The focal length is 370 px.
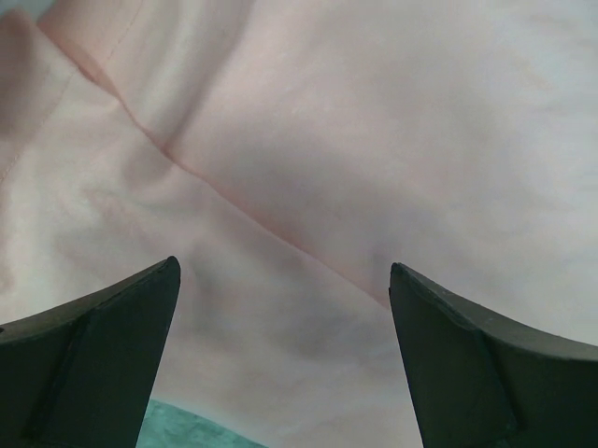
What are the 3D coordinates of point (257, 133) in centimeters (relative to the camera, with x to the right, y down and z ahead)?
(-1.7, -4.0, 15.9)

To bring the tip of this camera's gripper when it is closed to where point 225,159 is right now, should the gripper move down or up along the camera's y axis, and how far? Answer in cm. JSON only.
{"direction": "up", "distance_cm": 4.7}

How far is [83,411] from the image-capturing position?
0.278ft

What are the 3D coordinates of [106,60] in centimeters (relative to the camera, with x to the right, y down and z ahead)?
(-7.5, -6.5, 14.2)

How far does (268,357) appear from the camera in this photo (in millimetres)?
192

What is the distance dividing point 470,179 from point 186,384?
17.8 centimetres

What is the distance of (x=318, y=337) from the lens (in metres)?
0.193

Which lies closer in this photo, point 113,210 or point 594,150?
point 113,210

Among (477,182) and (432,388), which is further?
(477,182)

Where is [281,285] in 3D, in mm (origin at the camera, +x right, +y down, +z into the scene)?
(-8, 29, 181)

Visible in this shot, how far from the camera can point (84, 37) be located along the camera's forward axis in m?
0.139

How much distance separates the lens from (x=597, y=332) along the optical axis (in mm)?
221

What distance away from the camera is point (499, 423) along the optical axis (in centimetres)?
6.9

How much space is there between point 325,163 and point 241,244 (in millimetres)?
54

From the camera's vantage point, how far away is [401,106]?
0.165m

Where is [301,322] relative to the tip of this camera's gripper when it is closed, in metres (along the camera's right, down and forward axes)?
(0.008, 0.032, 0.039)

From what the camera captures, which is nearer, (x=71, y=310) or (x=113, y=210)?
(x=71, y=310)

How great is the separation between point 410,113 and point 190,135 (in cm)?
9.9

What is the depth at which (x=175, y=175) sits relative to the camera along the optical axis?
0.158m

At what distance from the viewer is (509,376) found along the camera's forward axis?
64 mm

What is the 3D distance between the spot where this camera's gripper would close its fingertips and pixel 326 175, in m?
0.049

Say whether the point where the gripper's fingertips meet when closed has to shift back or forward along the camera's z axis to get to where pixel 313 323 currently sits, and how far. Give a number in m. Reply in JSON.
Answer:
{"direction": "forward", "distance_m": 0.041}

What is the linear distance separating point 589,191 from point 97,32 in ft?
0.802

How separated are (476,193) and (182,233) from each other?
0.473 feet

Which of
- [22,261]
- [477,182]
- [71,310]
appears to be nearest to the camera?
[71,310]

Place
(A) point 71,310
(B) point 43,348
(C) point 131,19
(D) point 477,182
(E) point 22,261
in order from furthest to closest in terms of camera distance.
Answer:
(D) point 477,182 → (E) point 22,261 → (C) point 131,19 → (A) point 71,310 → (B) point 43,348

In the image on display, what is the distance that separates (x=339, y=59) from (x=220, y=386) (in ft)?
0.561
